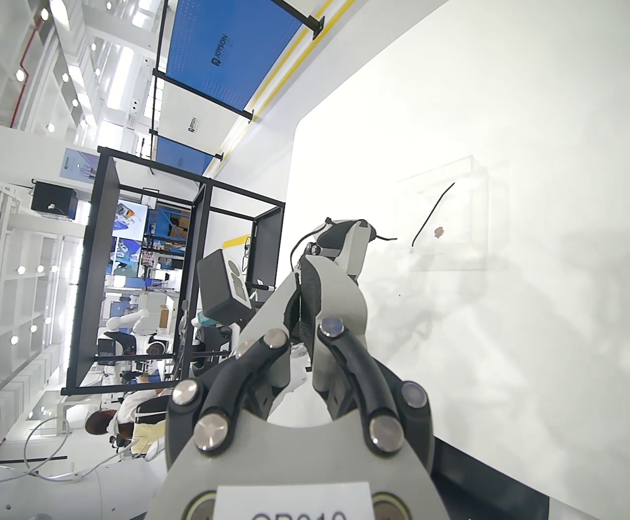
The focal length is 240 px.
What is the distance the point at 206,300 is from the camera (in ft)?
0.707

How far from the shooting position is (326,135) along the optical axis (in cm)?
54.9

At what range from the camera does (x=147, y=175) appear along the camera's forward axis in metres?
3.788

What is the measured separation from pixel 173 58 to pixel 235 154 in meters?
1.384

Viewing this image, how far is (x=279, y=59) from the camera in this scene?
2571mm

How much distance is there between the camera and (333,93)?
0.549 meters

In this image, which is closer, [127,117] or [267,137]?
[267,137]

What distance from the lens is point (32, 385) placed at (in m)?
3.580

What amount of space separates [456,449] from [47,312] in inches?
223.01

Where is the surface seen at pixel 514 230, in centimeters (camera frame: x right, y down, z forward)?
(22.2, -3.8, 23.0)

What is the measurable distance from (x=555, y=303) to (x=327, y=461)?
0.266m

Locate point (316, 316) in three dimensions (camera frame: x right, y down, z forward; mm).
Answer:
(6, 20, 92)

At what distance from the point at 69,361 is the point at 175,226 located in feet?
11.172

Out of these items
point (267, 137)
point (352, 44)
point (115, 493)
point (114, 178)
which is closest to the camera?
point (115, 493)

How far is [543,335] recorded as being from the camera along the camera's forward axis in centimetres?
20.1

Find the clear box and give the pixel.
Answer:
(471, 246)

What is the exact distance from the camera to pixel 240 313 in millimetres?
223

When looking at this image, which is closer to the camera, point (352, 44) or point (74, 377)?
point (74, 377)
